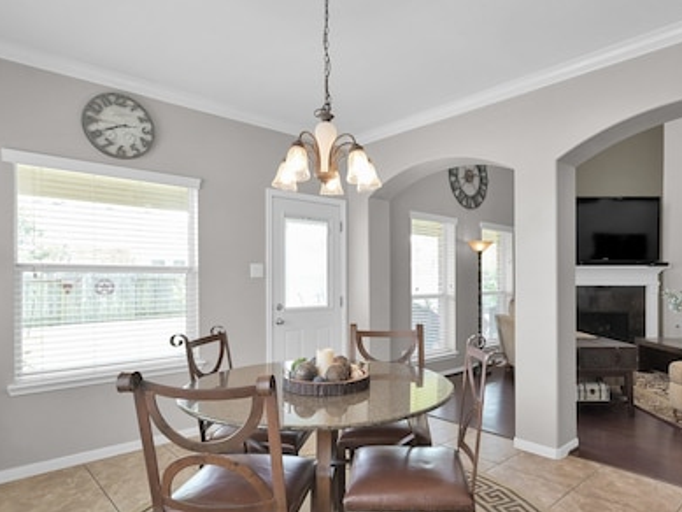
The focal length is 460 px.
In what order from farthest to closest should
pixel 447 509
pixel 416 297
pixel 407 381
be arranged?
pixel 416 297, pixel 407 381, pixel 447 509

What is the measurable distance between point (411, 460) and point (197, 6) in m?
2.44

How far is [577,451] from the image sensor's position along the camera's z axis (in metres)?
2.99

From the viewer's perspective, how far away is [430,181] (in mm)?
5466

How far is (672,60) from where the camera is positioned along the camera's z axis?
8.21 feet

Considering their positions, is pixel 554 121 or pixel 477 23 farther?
pixel 554 121

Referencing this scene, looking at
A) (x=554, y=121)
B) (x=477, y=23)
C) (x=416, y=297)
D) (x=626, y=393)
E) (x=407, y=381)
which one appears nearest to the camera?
(x=407, y=381)

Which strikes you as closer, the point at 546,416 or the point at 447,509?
the point at 447,509

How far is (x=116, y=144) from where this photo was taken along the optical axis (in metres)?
3.36

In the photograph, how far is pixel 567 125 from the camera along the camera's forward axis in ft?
9.65

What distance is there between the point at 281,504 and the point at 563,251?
2.49 meters

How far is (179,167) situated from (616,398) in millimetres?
4528

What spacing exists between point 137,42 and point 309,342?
8.63 ft

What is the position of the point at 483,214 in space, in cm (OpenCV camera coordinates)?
(201, -56, 622)

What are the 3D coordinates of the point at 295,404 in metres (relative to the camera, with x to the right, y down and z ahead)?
(-0.17, 0.58, 1.77)

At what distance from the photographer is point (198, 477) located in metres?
1.73

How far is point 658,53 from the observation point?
256 cm

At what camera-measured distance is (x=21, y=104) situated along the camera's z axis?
306 centimetres

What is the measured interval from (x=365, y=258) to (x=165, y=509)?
3091 mm

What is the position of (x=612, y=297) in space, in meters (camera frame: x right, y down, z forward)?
(4.16, 0.64, 6.55)

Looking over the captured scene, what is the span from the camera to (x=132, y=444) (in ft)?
10.9

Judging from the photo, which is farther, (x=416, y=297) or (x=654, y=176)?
(x=654, y=176)

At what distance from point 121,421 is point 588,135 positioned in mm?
3687
